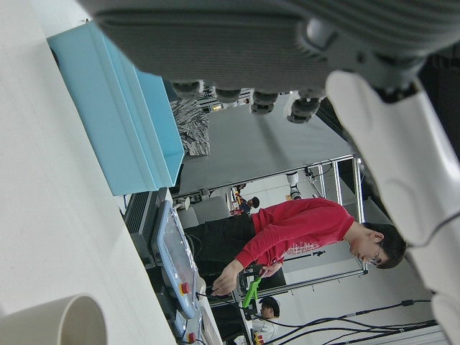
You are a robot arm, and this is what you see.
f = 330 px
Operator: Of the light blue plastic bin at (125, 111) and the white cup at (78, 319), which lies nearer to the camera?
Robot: The white cup
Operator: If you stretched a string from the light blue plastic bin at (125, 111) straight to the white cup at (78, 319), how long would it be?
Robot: 14.6 inches
